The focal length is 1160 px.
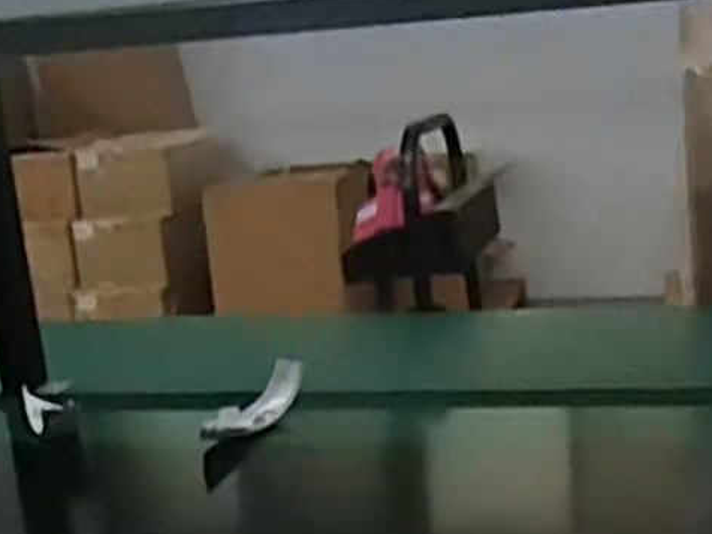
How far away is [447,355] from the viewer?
212.6 cm

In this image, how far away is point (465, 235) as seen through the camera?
6.387 ft

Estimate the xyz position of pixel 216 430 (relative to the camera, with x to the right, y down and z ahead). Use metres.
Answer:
(-0.147, 0.171, 1.210)

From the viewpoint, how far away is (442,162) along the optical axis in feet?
7.249

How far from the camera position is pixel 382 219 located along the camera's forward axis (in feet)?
6.240

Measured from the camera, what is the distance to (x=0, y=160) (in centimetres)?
139.5

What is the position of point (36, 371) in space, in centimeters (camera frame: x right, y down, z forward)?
(-39.9, 13.2, 145.2)

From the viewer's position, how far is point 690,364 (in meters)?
1.821

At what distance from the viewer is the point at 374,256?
6.270 feet

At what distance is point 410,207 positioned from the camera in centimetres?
187.3

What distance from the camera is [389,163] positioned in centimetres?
207.6

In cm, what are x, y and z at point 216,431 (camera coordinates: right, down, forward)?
(-14.7, 17.3, 121.0)
